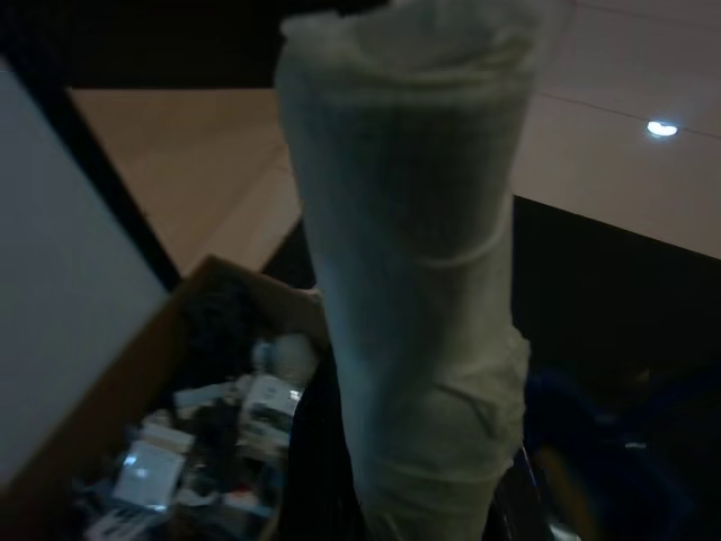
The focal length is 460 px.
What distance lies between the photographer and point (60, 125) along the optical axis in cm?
50.7

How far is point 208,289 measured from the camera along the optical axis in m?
0.795

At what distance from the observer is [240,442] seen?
0.685 m

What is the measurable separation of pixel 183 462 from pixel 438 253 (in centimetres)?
62.8

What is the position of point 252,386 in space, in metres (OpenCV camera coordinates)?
(-0.170, 0.182, 0.703)

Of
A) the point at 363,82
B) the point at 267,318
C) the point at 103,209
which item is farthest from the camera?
the point at 267,318

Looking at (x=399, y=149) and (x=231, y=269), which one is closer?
(x=399, y=149)

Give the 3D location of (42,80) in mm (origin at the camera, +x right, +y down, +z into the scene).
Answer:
(-335, -195, 475)

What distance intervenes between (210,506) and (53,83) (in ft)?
1.848

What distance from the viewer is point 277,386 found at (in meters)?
0.711

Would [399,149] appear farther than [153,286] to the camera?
No

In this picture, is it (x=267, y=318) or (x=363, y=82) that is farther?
(x=267, y=318)

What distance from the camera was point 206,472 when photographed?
646 millimetres

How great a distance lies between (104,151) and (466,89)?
1.935 feet

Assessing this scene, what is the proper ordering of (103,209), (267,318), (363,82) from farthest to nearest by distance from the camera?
1. (267,318)
2. (103,209)
3. (363,82)

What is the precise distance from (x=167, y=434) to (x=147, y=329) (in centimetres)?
17.0

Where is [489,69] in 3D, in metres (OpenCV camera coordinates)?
(0.029, -0.045, 0.104)

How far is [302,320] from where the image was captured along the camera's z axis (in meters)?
0.809

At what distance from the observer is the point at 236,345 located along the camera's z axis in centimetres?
79.5

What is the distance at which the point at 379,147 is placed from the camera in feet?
0.360

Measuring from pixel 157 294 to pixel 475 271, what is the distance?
70.7 cm

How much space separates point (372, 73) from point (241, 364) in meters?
0.773

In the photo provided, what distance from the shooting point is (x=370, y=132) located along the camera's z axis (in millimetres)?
108
